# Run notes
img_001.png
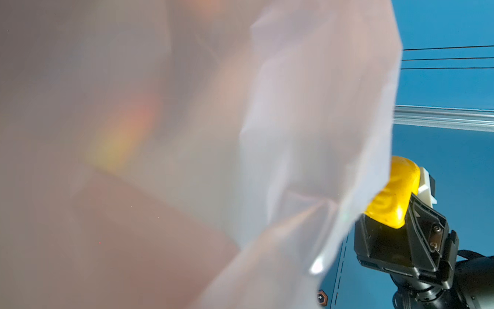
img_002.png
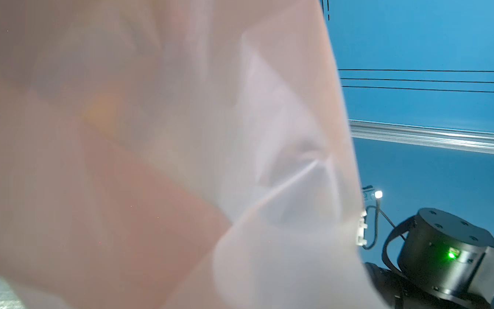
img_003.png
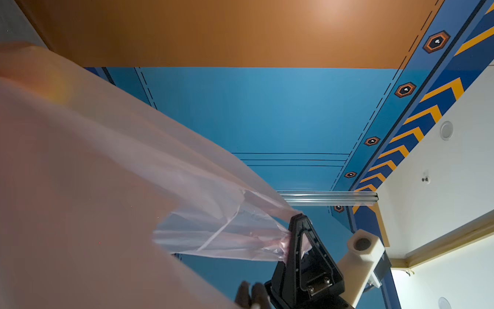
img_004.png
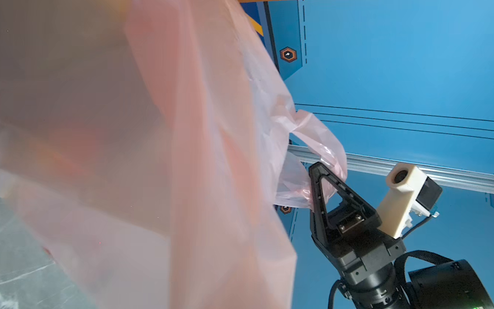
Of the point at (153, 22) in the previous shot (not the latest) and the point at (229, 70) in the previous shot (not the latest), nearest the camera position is the point at (153, 22) in the previous shot (not the latest).
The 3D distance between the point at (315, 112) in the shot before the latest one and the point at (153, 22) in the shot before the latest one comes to 0.42m.
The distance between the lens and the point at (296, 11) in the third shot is 0.45m.
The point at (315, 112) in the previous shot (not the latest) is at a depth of 0.65m.
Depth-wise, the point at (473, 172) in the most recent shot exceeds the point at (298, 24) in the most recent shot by 0.22m.
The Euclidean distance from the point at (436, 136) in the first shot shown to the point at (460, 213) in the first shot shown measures 0.23m.
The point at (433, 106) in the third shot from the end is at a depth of 0.70m.
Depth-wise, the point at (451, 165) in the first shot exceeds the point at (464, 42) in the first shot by 0.17m.
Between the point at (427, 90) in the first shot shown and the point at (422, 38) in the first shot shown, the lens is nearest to the point at (422, 38) in the first shot shown.
